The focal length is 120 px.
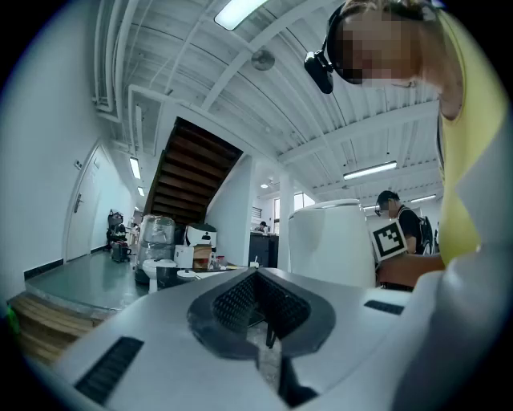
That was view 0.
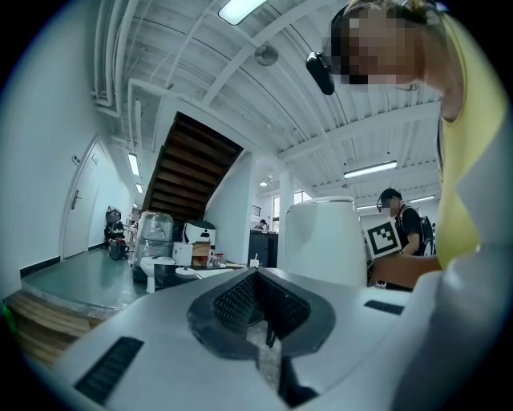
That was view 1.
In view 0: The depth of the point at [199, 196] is 2.73 meters.
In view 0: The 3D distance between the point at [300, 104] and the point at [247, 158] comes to 1.33 meters.
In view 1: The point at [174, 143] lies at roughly 1.74 meters from the camera.
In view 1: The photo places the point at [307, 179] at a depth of 3.30 meters.
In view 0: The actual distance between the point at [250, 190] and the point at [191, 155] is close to 1.30 meters.
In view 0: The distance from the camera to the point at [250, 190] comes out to 2.03 meters.
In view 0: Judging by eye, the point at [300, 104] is 1.34 meters from the camera.
